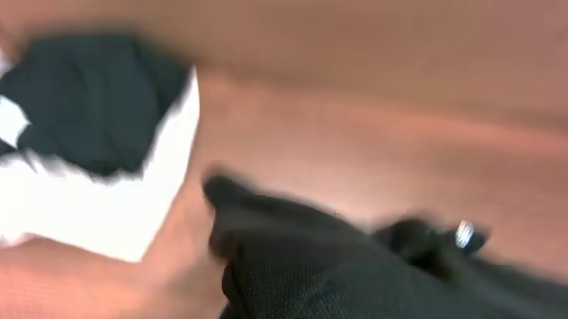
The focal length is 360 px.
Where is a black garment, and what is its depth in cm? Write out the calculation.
Pixel: (93, 83)
Opposite edges: (19, 62), (153, 135)
Apparent span = √((153 − 19)² + (135 − 62)²) = 153 px
Actual span ≈ 19.0 cm
Depth = focal length × actual span ÷ apparent span = 360 × 19.0 ÷ 153 = 44.7 cm
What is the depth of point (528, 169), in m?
0.630
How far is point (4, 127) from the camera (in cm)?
39.6
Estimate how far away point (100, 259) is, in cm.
50.8
